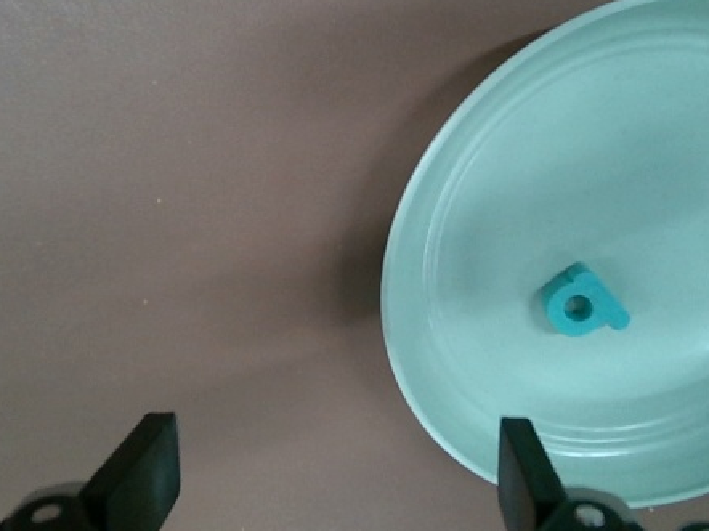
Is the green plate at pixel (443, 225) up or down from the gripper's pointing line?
You'd move up.
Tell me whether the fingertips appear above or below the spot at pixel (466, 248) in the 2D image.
In the 2D image, the fingertips are below the spot at pixel (466, 248).
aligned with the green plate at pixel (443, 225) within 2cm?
no
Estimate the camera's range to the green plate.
That's 21.7cm.
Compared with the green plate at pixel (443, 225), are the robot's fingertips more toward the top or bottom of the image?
The robot's fingertips are closer to the bottom edge than the green plate at pixel (443, 225).
